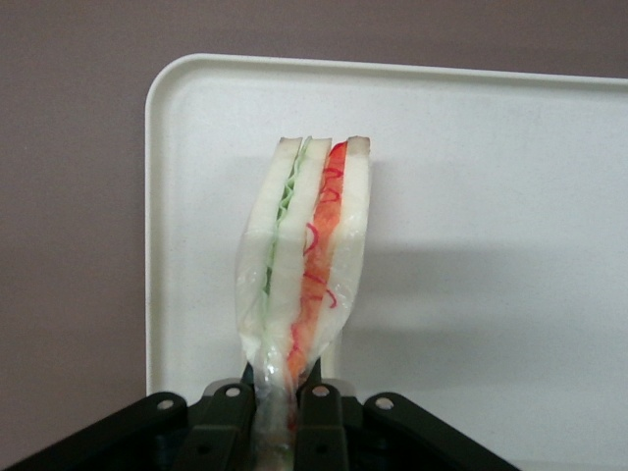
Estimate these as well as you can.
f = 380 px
In terms of distance from the camera, by what margin does point <514, 145> exceed point <343, 152>, in millimetres?
Answer: 70mm
Distance of point <181, 260> from the lens, in millimetres?
Answer: 240mm
From this vantage point, how far off is point <242, 143>, in millimetres?
Answer: 230mm
If I drew a straight line from point <83, 270> to point <242, 143>, how long would it be, in millimetres?
Answer: 132mm
How far does the camera sit from point <83, 270>, in millimetres?
Answer: 244mm
Need depth of point <468, 146> from the camera. [millimetres]
Answer: 229mm
